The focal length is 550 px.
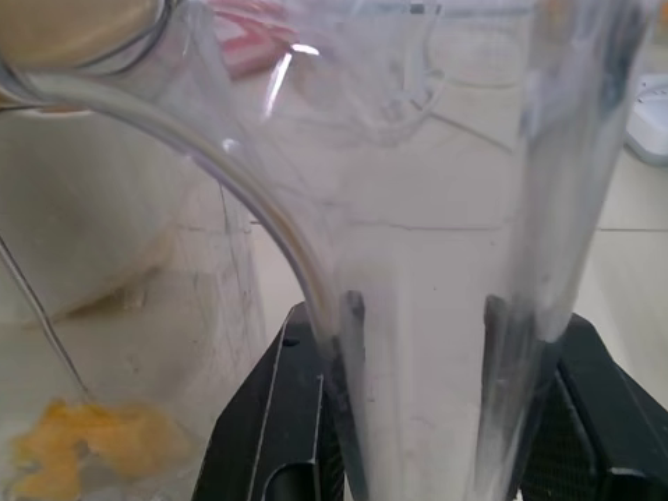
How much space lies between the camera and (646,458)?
59mm

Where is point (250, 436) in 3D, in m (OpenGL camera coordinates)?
(-0.010, -0.021, -0.062)

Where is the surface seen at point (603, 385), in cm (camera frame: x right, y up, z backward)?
(3.3, -1.7, -6.7)

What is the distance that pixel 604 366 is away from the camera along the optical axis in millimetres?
70

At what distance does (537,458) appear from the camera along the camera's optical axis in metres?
0.071

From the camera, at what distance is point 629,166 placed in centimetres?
34.8

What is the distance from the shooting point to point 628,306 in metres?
0.242

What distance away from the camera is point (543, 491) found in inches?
2.73

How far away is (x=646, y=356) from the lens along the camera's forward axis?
22.5 centimetres

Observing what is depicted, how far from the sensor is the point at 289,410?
0.065 metres

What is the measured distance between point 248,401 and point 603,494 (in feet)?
0.136

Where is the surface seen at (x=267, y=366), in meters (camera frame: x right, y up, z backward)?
(-0.009, -0.015, -0.072)

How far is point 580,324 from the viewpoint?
3.09 inches
